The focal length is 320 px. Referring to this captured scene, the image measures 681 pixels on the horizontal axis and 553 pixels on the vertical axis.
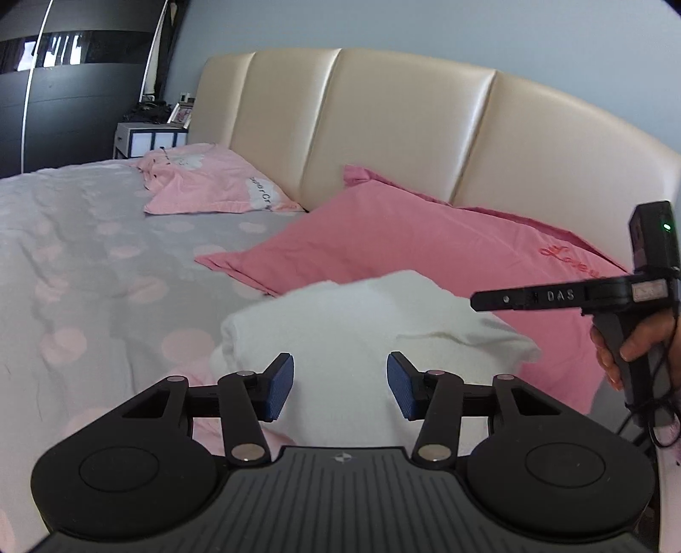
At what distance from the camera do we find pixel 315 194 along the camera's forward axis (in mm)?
915

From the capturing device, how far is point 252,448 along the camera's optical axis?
2.44 inches

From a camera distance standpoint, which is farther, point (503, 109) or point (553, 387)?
point (503, 109)

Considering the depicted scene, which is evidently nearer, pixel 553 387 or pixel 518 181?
pixel 553 387

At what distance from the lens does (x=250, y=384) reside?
0.329 ft

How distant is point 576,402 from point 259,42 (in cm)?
157.2

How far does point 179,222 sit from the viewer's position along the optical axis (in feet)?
2.256

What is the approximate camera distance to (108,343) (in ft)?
1.057

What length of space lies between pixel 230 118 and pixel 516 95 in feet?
3.483

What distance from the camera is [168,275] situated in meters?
0.494

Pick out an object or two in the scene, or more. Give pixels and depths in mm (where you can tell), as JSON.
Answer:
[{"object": "deep pink pillow", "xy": [404, 243], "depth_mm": 515}, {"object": "cream padded headboard", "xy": [383, 119], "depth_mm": 715}, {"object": "white folded garment", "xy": [362, 323]}, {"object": "light pink pillow", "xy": [204, 183], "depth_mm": 826}, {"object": "grey bedspread", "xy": [85, 255], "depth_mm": 461}, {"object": "nightstand", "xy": [145, 143], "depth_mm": 1267}]

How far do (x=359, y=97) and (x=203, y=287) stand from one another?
62.4cm

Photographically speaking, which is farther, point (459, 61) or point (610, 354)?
point (459, 61)

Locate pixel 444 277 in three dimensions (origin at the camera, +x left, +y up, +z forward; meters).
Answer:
(-0.154, 0.010, 0.464)

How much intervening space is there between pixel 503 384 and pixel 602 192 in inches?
23.16

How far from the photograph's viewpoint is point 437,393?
90 millimetres

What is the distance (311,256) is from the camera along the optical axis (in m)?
0.545

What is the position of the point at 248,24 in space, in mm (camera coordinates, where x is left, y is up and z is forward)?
(444, 1229, 1077)
